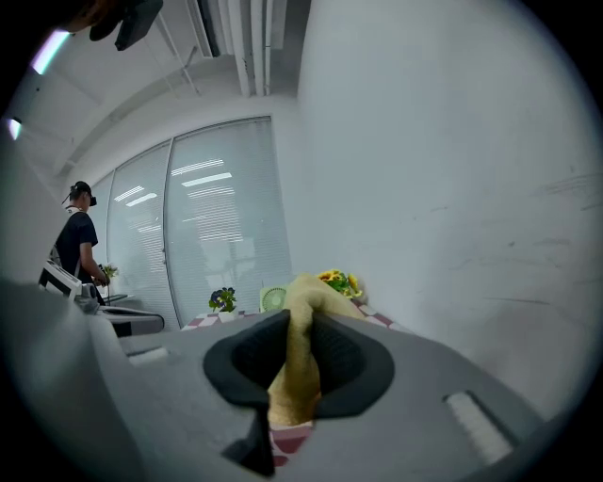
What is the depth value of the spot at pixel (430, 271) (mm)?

243

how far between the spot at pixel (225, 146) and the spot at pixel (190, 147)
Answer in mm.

397

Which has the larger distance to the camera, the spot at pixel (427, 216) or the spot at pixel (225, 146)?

spot at pixel (225, 146)

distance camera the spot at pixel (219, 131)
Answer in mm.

1085

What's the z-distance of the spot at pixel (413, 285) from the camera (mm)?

291

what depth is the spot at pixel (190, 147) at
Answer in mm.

1038

